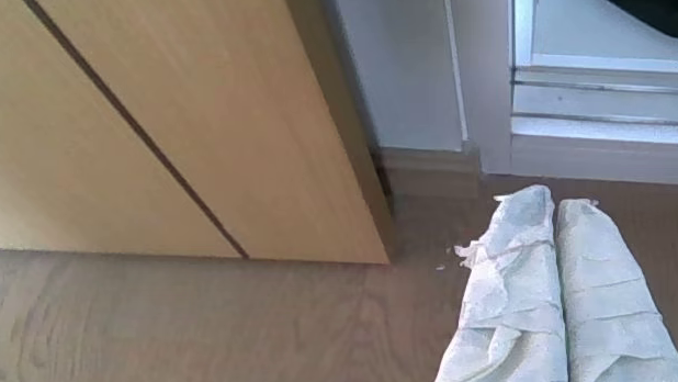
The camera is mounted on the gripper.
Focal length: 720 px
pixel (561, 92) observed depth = 77cm
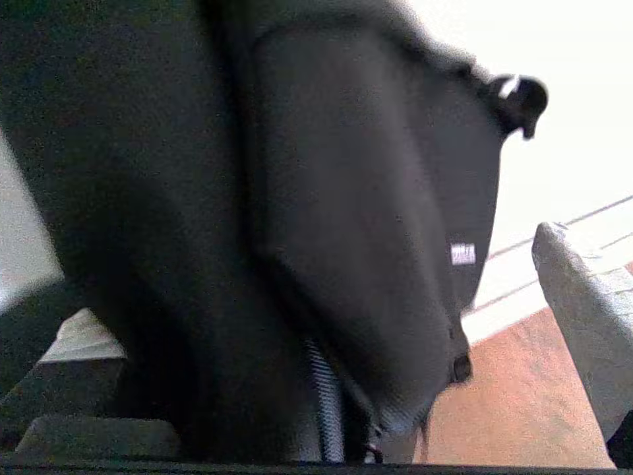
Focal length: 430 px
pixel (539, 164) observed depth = 40cm
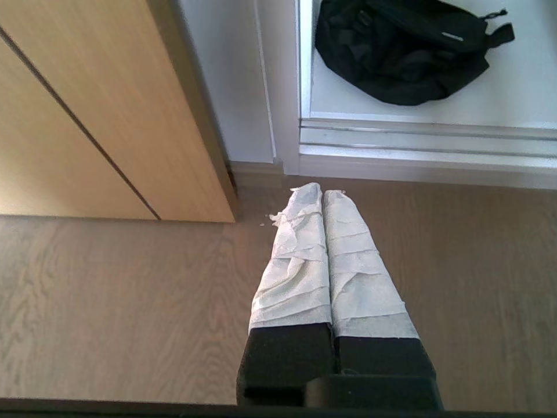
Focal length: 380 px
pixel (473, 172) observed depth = 77cm
